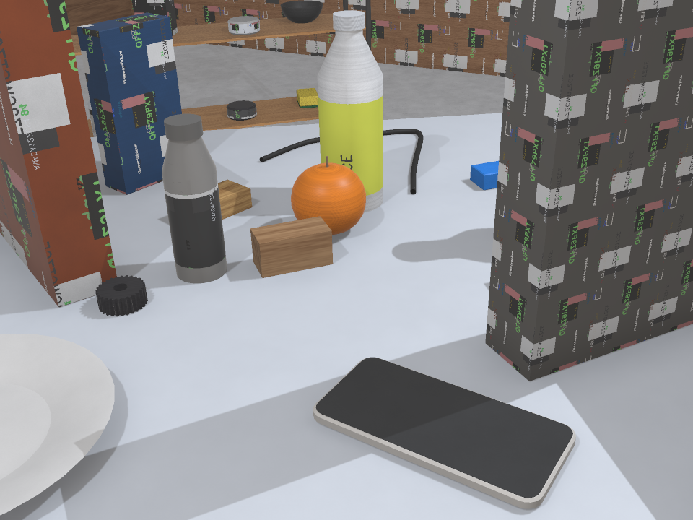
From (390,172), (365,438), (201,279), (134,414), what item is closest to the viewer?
(365,438)

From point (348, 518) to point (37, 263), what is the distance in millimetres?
376

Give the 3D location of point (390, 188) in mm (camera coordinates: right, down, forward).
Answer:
(48, -77, 846)

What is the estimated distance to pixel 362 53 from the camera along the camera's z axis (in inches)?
28.77

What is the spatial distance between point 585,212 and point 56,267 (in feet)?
1.35

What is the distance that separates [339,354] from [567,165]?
0.22m

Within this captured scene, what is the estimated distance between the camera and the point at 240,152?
0.95 metres

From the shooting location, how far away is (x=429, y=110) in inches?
119.53

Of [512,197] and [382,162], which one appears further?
[382,162]

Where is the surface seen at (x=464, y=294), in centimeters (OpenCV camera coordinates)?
(9.8, 2.9, 64.8)

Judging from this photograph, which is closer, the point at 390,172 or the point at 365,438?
the point at 365,438

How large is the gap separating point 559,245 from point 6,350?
39.8 cm

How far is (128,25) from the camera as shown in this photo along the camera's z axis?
2.581ft

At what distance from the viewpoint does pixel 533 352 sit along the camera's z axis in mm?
530

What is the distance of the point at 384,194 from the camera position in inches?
32.77

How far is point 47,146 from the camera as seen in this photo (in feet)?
1.93

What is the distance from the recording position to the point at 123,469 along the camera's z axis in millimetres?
476
